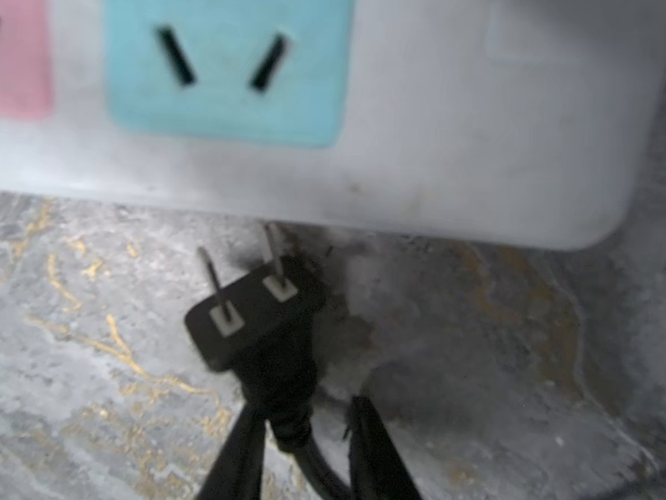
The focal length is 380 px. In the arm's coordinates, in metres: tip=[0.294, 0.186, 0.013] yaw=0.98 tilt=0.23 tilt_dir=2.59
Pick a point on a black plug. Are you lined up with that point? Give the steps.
Black plug: at (248, 327)
Where the gripper would land: (314, 421)
Gap right in the picture ~ -0.013 m
Gap up in the picture ~ 0.031 m
Picture right, in the arm's axes = (cos(yaw), sin(yaw)) = (cos(0.98), sin(0.98)) = (0.557, 0.830)
Picture up, in the arm's axes = (-sin(yaw), cos(yaw)) = (-0.830, 0.557)
Move = gap right * picture right + gap up * picture up = -0.013 * (0.557, 0.830) + 0.031 * (-0.830, 0.557) = (-0.033, 0.006) m
Target = tip + move = (0.294, 0.186) + (-0.033, 0.006) = (0.261, 0.192) m
Length of the move = sqrt((-0.033)**2 + 0.006**2) = 0.034 m
Lined up (within 0.02 m)? 0.034 >= 0.02, so no
